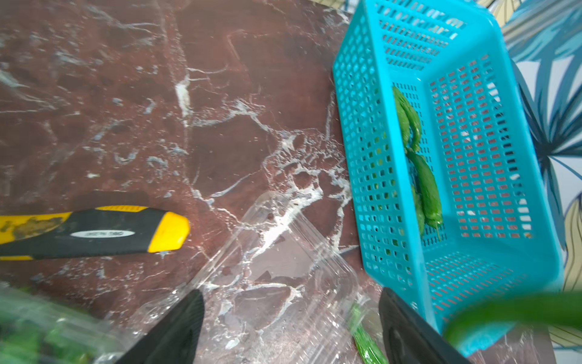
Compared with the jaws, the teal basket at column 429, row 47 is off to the right.
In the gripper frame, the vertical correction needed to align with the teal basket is 12 centimeters up.
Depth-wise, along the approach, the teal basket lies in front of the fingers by 31 centimeters.
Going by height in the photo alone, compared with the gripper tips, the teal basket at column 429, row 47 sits higher.
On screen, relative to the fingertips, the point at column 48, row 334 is lower.
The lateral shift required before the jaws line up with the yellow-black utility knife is 14 centimeters to the left.
